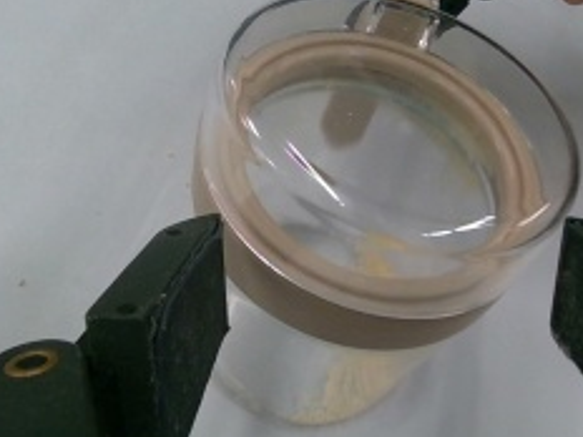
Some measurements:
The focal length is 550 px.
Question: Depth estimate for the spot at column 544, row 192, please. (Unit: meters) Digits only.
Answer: 0.13

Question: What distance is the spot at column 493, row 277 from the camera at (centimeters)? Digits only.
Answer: 11

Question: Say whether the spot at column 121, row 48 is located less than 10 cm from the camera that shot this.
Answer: No.

